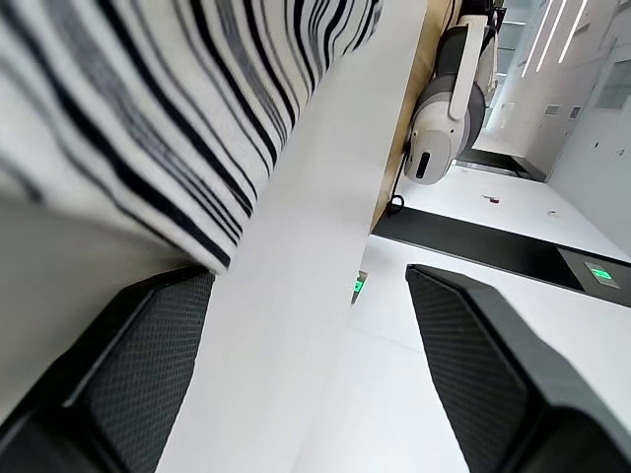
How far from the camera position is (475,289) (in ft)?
0.231

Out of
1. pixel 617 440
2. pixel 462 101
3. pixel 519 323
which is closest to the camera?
pixel 617 440

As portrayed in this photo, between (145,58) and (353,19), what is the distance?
0.359 ft

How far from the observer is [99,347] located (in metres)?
0.057

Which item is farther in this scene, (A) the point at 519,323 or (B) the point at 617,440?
(A) the point at 519,323

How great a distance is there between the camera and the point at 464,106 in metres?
0.433

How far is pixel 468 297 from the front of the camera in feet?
0.223

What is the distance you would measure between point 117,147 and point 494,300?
9.4cm

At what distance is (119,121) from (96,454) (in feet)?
0.228

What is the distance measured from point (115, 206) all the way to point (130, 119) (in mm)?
21

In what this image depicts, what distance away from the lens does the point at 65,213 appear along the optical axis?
0.067 m

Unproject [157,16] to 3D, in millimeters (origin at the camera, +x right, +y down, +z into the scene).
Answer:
(-36, -55, 69)

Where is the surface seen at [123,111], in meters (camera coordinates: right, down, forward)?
(-0.044, -0.033, 0.070)

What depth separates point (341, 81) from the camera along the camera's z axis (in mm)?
168

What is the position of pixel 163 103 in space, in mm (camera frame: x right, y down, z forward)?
(-38, -39, 77)

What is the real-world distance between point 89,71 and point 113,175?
22mm

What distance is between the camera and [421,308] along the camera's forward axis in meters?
0.091

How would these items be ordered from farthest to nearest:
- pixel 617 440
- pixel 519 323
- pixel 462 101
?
pixel 462 101, pixel 519 323, pixel 617 440

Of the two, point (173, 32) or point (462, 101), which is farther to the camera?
point (462, 101)

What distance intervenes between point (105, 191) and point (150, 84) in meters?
0.028

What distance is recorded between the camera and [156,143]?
7.8cm

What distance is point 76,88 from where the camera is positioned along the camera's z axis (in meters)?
0.060

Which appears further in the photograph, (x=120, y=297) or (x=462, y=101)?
(x=462, y=101)
